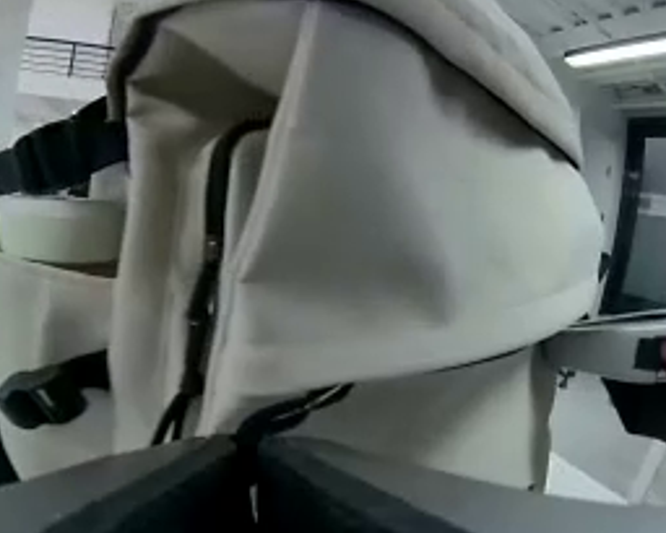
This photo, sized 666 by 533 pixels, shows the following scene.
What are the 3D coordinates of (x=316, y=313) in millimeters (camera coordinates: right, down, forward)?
(-5, 15, 130)

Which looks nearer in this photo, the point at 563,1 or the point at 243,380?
the point at 243,380

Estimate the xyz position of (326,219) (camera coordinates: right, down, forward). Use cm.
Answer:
(-0.2, -1.5, 12.7)

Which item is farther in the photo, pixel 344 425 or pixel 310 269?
pixel 344 425

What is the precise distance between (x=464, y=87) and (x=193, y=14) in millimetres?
123

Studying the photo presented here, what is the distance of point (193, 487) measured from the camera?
80mm

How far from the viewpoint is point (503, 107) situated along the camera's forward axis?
0.199m

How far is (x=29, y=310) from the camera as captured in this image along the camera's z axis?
0.142m

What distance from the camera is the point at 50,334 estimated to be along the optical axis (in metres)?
0.142

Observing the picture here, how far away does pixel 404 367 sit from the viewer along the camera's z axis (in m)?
0.140

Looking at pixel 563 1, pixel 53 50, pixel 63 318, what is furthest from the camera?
pixel 53 50

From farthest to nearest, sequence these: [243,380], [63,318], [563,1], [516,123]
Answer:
1. [563,1]
2. [516,123]
3. [63,318]
4. [243,380]

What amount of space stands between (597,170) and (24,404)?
519.1 centimetres

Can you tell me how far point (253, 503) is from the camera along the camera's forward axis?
10.1cm

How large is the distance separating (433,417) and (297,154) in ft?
0.448

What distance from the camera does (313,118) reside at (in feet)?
0.391

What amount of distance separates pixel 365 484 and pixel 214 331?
0.079 metres

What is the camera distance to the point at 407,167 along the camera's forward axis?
0.141 meters

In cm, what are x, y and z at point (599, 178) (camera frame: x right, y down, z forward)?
(306.2, -95.6, 418.3)

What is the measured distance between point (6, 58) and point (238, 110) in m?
3.301

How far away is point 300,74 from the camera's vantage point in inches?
4.57

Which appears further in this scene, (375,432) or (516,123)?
(516,123)

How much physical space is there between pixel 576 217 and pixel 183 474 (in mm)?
254
